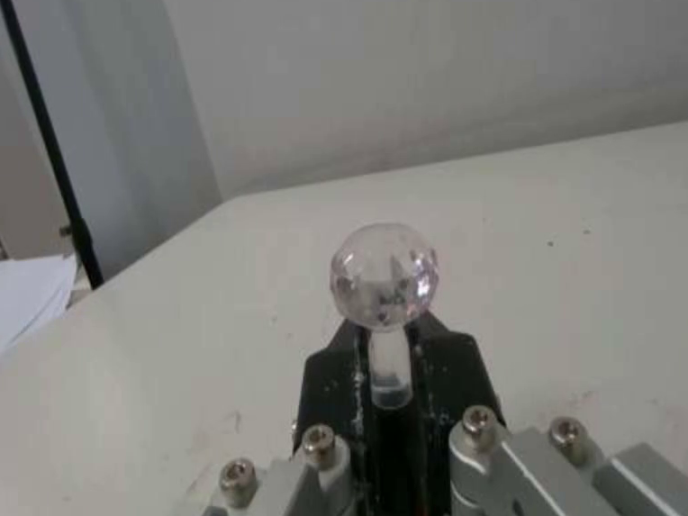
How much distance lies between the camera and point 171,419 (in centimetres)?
24.4

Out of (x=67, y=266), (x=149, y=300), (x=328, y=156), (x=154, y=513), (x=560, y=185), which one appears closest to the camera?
(x=154, y=513)

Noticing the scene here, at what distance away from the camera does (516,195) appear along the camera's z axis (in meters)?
0.324

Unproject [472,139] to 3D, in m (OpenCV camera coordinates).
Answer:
(0.127, -0.088, 0.428)

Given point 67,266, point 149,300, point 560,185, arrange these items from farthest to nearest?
point 67,266 > point 149,300 > point 560,185

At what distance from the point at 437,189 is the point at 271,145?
0.861 feet

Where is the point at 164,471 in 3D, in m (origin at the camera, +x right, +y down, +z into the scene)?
(-0.086, 0.077, 0.212)

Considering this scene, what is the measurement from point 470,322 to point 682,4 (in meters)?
0.263

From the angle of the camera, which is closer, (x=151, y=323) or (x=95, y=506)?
(x=95, y=506)

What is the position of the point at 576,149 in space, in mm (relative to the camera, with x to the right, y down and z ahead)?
(196, -68, 359)

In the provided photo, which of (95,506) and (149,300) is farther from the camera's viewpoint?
(149,300)

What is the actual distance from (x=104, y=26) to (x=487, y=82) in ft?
1.932

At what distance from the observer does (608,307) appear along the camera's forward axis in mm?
197

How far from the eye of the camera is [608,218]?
257 mm

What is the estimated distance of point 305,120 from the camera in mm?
529

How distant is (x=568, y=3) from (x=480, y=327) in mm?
252

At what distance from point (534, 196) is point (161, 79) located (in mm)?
557

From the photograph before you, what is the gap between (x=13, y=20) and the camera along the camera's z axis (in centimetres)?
64.5

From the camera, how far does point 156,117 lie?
69.3cm

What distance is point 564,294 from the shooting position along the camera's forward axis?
0.215 meters

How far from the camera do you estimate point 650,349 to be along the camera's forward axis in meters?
0.169

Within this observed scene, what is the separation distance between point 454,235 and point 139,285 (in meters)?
0.311

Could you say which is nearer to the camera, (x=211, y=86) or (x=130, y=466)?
(x=130, y=466)
